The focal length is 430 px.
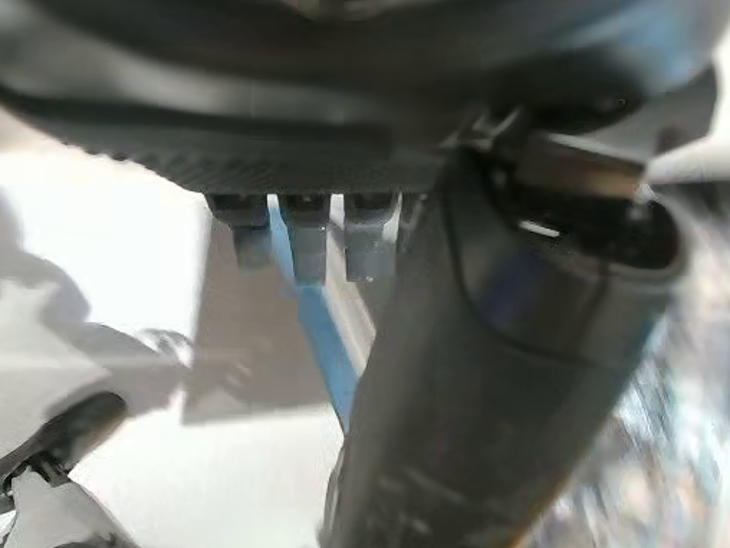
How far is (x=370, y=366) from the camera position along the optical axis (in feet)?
0.232

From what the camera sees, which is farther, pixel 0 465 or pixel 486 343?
pixel 0 465

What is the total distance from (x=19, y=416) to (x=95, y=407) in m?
0.100

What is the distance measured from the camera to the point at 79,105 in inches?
1.99

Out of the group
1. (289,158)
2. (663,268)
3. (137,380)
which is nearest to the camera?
(663,268)

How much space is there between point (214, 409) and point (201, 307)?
0.636ft

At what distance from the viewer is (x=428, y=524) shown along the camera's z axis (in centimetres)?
6.9

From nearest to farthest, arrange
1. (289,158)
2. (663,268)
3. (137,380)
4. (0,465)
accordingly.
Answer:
(663,268) < (289,158) < (0,465) < (137,380)

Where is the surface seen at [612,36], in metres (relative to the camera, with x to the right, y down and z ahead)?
(0.024, -0.023, 0.045)

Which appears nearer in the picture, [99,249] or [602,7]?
[602,7]

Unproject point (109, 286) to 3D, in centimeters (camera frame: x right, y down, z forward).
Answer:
(-36.6, 2.0, 62.9)

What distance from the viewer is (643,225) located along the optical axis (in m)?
0.043

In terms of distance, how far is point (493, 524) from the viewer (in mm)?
62

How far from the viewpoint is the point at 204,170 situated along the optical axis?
0.218 ft

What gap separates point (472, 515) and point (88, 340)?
0.699m

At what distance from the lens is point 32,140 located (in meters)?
0.131

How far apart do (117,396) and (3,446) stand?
0.151m

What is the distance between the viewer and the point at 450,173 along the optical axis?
53mm

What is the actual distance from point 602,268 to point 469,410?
0.025 m

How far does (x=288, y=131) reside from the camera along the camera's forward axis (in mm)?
57

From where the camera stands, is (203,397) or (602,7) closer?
(602,7)

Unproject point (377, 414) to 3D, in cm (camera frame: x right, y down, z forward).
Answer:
(0.2, 2.2, 6.6)

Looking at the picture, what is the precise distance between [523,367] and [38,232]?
69.0 centimetres
